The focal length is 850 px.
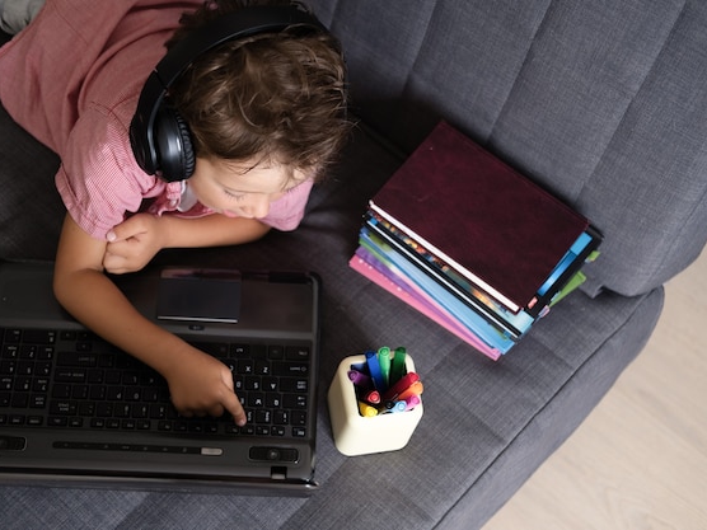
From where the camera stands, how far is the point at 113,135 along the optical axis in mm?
992

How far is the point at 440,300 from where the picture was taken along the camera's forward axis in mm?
1091

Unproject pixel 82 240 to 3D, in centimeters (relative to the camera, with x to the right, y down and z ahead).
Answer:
(-33, -3, 103)

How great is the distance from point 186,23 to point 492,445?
0.62 meters

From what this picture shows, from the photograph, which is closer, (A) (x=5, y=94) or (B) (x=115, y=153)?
(B) (x=115, y=153)

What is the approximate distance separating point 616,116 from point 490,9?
20 cm

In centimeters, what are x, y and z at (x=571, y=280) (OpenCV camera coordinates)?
(29, 2, 112)

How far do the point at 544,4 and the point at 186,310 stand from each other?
0.56m

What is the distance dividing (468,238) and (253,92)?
13.4 inches

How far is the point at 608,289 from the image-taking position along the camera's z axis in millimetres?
1177

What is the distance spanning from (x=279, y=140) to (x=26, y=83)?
1.57 feet

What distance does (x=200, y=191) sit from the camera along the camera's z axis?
1004 mm

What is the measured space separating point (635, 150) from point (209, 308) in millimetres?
544

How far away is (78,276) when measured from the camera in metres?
1.02

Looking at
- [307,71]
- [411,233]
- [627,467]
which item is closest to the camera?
[307,71]

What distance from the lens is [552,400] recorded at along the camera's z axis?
1.09 m

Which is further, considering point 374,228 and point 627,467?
point 627,467

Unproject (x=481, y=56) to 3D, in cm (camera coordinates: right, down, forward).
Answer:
(16, -26, 107)

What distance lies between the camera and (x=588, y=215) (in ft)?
3.61

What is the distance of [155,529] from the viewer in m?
0.95

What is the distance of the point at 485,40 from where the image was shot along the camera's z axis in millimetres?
1055

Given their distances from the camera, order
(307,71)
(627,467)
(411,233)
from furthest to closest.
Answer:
(627,467) → (411,233) → (307,71)

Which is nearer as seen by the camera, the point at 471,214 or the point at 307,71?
the point at 307,71
